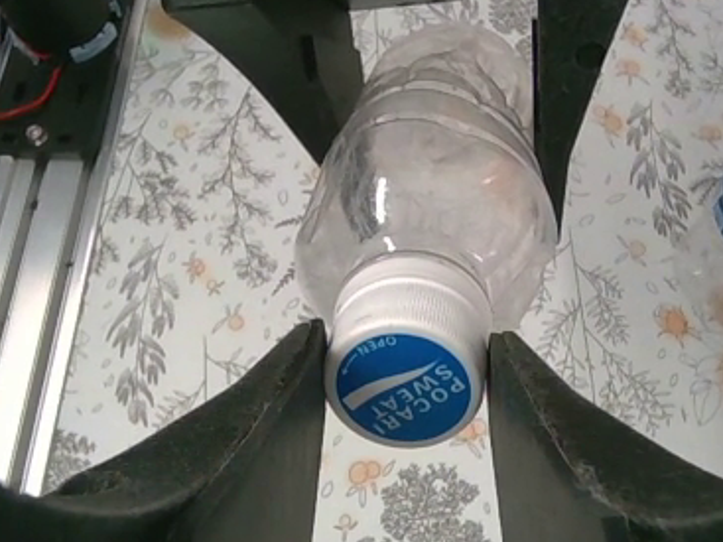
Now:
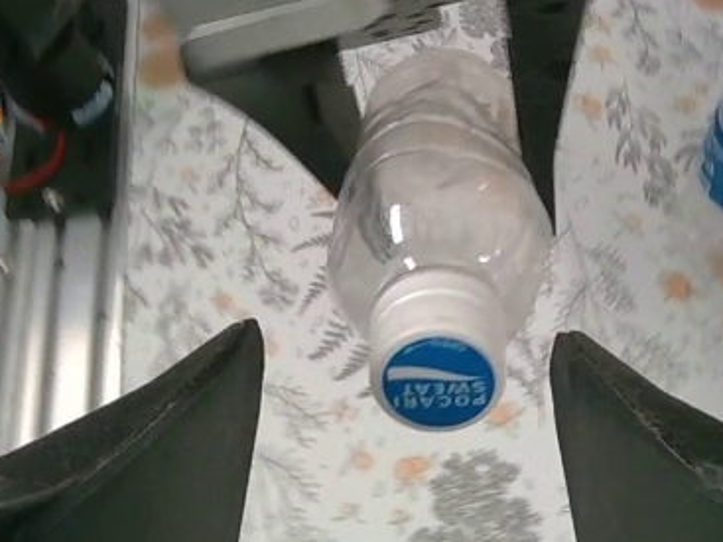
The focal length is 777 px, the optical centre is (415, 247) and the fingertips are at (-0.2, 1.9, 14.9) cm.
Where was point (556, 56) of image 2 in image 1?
[590, 38]
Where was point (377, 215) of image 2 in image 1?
[362, 188]
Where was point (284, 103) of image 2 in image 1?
[275, 48]
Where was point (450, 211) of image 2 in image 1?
[445, 194]
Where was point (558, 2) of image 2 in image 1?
out of view
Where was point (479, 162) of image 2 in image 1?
[486, 142]
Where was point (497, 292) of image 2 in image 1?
[486, 295]
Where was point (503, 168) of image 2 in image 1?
[512, 153]
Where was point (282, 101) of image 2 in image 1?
[272, 45]
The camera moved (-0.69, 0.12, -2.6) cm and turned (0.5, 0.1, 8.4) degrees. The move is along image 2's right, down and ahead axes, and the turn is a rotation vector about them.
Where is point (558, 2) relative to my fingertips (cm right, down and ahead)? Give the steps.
Same point in image 1: out of view, so can't triangulate
Depth ≈ 18.7 cm
Right of the camera = (x − centre x) × depth ÷ focal length = (558 − 415) × 18.7 ÷ 777 = 3.4 cm
Down from the camera = (y − centre y) × depth ÷ focal length = (2 − 247) × 18.7 ÷ 777 = -5.9 cm
Offset = (right, down, depth) − fingertips = (3.4, -5.9, 18.7) − (-0.2, 1.9, 14.9) = (3.6, -7.8, 3.8) cm
Between the fingers? no
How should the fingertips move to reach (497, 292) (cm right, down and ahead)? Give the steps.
Same point in image 1: (486, 295)
Lens distortion: small
Corrected for the turn = (486, 295) rotated by (-0.5, -0.1, -8.4) degrees = (491, 291)
Shift in x = 491 − 497 = -6 px, too small to triangulate
Depth ≈ 18.6 cm
Right of the camera = (x − centre x) × depth ÷ focal length = (497 − 415) × 18.6 ÷ 777 = 2.0 cm
Down from the camera = (y − centre y) × depth ÷ focal length = (292 − 247) × 18.6 ÷ 777 = 1.1 cm
Offset = (right, down, depth) − fingertips = (2.0, 1.1, 18.6) − (-0.2, 1.9, 14.9) = (2.2, -0.8, 3.7) cm
Between the fingers? no
